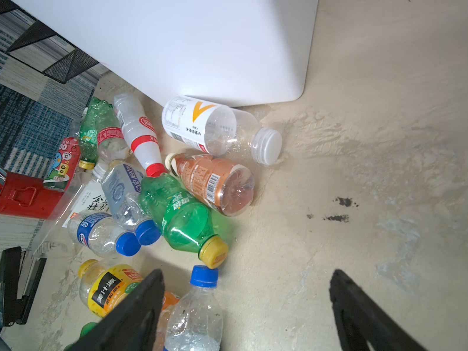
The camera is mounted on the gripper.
1. distance gripper fingertips→the green bottle near [183, 216]?
Close to 6.3in.
2. The white-labelled bottle near [220, 129], relative to the gripper: left side or right side?
The white-labelled bottle near [220, 129]? left.
3. how far forward along the tool axis is the white-labelled bottle near [220, 129] relative to the finger tips
Close to 7.5in.
